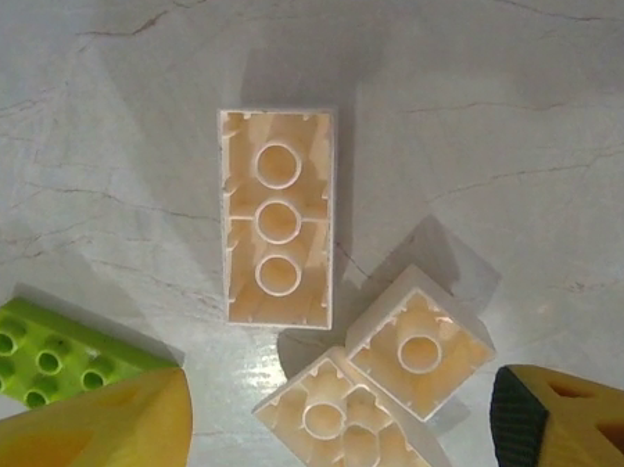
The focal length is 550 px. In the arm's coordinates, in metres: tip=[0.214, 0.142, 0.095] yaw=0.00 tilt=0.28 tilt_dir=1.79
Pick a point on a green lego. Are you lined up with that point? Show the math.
Green lego: pixel (49, 355)
Spot straight below the gripper: (357, 251)
Offset right in the picture ~ -0.103 m
Offset up in the picture ~ -0.034 m
Picture right, in the arm's axes = (cos(yaw), sin(yaw)) = (cos(0.00), sin(0.00)) = (1.000, 0.000)
Picture up, in the arm's axes = (-sin(yaw), cos(yaw)) = (0.000, 1.000)
Move = offset right * picture right + offset up * picture up = -0.103 * (1.000, 0.000) + (-0.034) * (0.000, 1.000) = (-0.103, -0.034) m
New position = tip + move = (0.214, 0.142) + (-0.103, -0.034) = (0.111, 0.108) m
Length of the move = sqrt((-0.103)**2 + (-0.034)**2) = 0.108 m
Lined up (within 0.02 m)? 0.108 >= 0.02, so no
